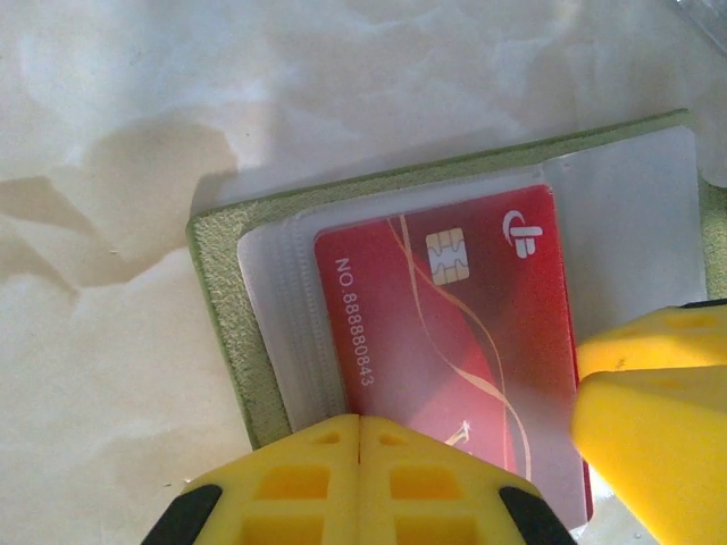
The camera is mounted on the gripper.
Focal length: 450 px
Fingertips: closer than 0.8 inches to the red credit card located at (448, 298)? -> No
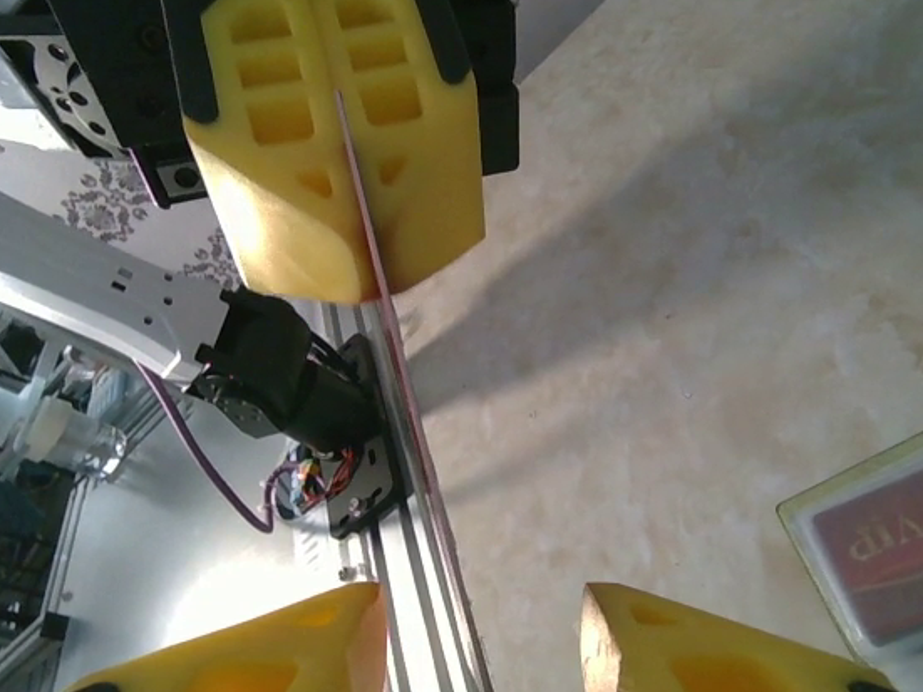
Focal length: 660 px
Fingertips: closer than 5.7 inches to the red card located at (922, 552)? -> No
